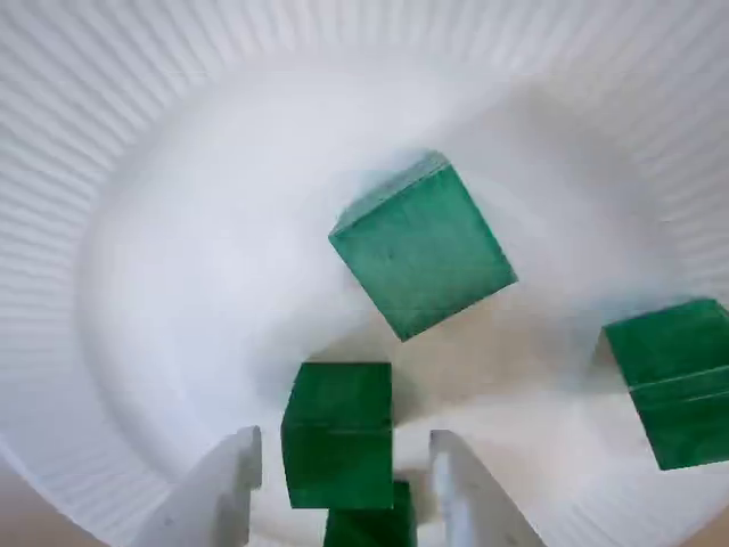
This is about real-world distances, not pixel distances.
(1) Could you work out the distance between the spot at pixel [260, 149] and the spot at pixel [467, 194]? Roughly is fine.
Solution: Around 46 mm
(2) Checking: how far is the spot at pixel [644, 188] from the spot at pixel [288, 517]? Roughly is fine.
Solution: Around 138 mm
(3) Work out how far the spot at pixel [260, 149] is from the camera's viewpoint. Roughly is fine.
Solution: Around 89 mm
(4) At what distance from the camera does the spot at pixel [467, 194] appear? Roughly is fine.
Solution: Around 76 mm
(5) From this vantage point, how far off is the spot at pixel [644, 188]? Roughly is fine.
Solution: Around 86 mm
(6) Report the depth value at the spot at pixel [472, 144]. Roughly is fine.
Solution: Around 86 mm
(7) Which one's nearer, the spot at pixel [288, 517] or the spot at pixel [62, 166]?
Solution: The spot at pixel [62, 166]
(8) Find the distance between the spot at pixel [449, 357] and the camera. Roughly is fine.
Solution: Around 107 mm
